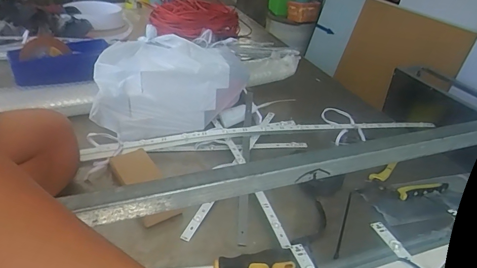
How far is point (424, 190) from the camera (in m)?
0.59
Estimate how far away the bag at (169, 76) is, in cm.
71.1
